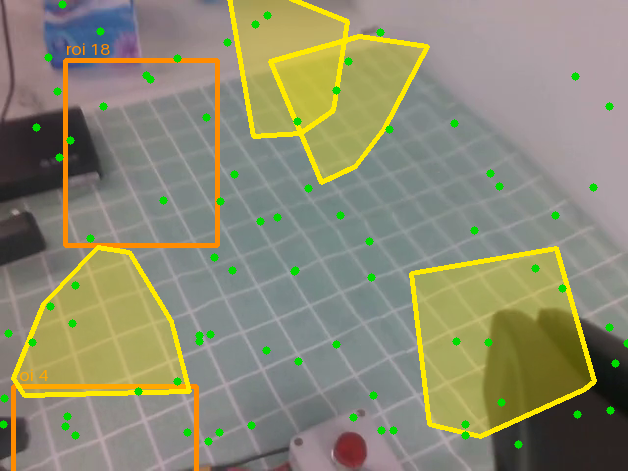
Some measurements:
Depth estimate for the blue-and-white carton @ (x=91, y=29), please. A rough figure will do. Looking through the camera, the blue-and-white carton @ (x=91, y=29) is about 36 inches away.
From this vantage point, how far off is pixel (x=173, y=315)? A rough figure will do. In camera coordinates, pixel (x=173, y=315) has a depth of 25 inches.
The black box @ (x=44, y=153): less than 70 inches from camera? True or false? True.
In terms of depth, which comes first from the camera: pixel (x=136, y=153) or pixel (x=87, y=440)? From the camera's viewpoint, the closer of pixel (x=136, y=153) and pixel (x=87, y=440) is pixel (x=87, y=440).
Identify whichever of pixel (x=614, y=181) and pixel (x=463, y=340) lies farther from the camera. Of pixel (x=614, y=181) and pixel (x=463, y=340), the one with the larger depth is pixel (x=614, y=181).
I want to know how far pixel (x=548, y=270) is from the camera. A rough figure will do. The camera is separated from pixel (x=548, y=270) by 28 inches.
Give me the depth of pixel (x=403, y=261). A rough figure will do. The depth of pixel (x=403, y=261) is 28 inches.
